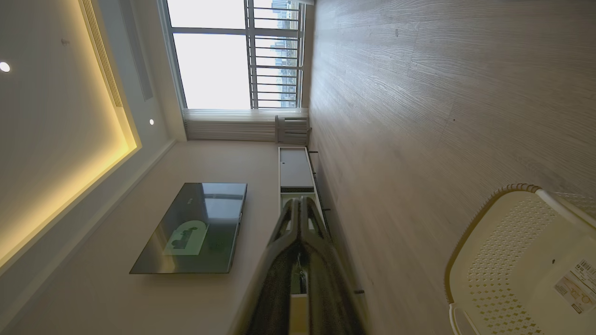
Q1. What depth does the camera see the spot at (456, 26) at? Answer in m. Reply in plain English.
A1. It's roughly 0.63 meters from the lens.

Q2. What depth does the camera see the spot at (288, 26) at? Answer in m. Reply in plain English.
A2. 3.38 meters from the camera.

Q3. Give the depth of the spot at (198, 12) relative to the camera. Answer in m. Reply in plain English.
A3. Estimated at 3.22 meters.

